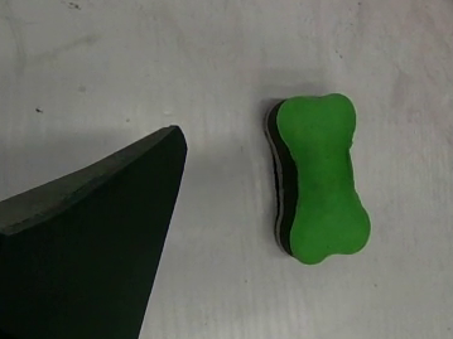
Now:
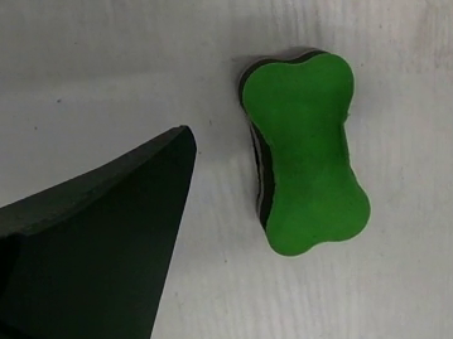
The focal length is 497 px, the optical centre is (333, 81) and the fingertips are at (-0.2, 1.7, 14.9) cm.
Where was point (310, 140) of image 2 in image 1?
[325, 161]
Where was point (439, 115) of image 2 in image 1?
[414, 161]
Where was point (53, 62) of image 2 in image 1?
[128, 88]
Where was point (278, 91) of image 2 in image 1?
[302, 116]
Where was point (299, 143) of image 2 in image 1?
[318, 161]
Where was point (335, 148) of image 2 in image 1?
[343, 169]
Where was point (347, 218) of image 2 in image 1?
[353, 233]
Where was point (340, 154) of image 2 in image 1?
[347, 176]
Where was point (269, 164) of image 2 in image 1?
[293, 180]
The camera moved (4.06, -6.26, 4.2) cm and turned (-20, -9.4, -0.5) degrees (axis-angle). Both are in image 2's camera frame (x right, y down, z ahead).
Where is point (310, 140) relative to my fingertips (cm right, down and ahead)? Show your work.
In image 1: (325, 161)
Lens distortion: small
Corrected for the turn = (325, 161) rotated by (20, 9.4, 0.5) degrees = (408, -15)
Shift in y = -15 - 140 = -155 px
Pixels from centre = -15 - 81 = -96 px
Depth = (focal length × move down - pixels from centre × move ahead) / shift = (497 × (-6.26) - (-96) × 4.2) / (-155) = (-3111.22 - (-403.2)) / (-155) = -2708.02 / (-155) = 17.5 cm
Right of the camera = (x - centre x) × depth / focal length = (310 - 333) × 17.5 / 497 = -0.8 cm
Down from the camera = (y - centre y) × depth / focal length = (140 - 81) × 17.5 / 497 = 2.1 cm
Offset = (right, down, depth) - fingertips = (-0.8, 2.1, 17.5) - (-0.2, 1.7, 14.9) = (-0.6, 0.4, 2.6) cm
Between the fingers? no
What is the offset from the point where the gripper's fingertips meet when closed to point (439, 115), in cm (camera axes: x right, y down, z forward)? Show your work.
In image 1: (414, 161)
Lens distortion: small
Corrected for the turn = (414, 161) rotated by (20, 9.4, 0.5) degrees = (502, -14)
Shift in y = -14 - 115 = -129 px
Pixels from centre = -14 - 81 = -95 px
Depth = (focal length × move down - pixels from centre × move ahead) / shift = (497 × (-6.26) - (-95) × 4.2) / (-129) = (-3111.22 - (-399)) / (-129) = -2712.22 / (-129) = 21.0 cm
Right of the camera = (x - centre x) × depth / focal length = (439 - 333) × 21.0 / 497 = 4.5 cm
Down from the camera = (y - centre y) × depth / focal length = (115 - 81) × 21.0 / 497 = 1.4 cm
Offset = (right, down, depth) - fingertips = (4.5, 1.4, 21.0) - (-0.2, 1.7, 14.9) = (4.7, -0.3, 6.1) cm
Between the fingers? no
